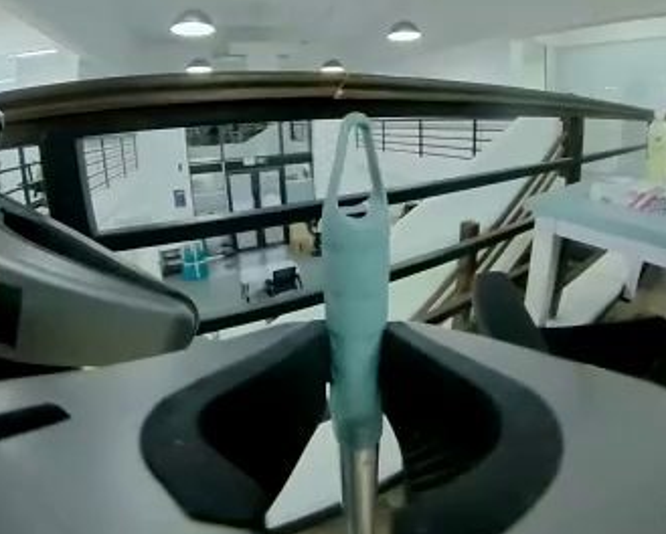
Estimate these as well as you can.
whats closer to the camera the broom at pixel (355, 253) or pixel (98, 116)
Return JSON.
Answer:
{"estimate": "broom at pixel (355, 253)"}
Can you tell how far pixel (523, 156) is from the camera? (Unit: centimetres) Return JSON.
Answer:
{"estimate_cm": 285.4}
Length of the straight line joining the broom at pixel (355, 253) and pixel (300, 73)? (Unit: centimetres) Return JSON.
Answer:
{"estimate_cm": 42.6}
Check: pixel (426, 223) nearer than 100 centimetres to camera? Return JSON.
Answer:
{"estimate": false}
